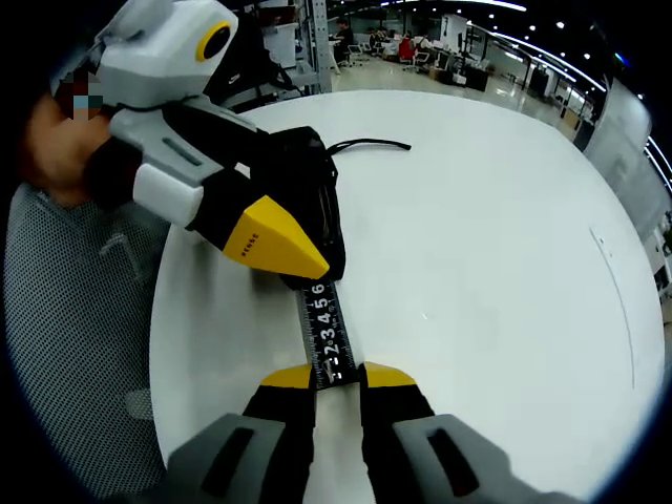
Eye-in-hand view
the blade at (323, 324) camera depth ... 0.121 metres.
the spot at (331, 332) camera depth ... 0.119 metres.
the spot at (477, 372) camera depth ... 0.116 metres.
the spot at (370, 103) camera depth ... 0.335 metres.
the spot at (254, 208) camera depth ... 0.087 metres.
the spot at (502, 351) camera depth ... 0.121 metres.
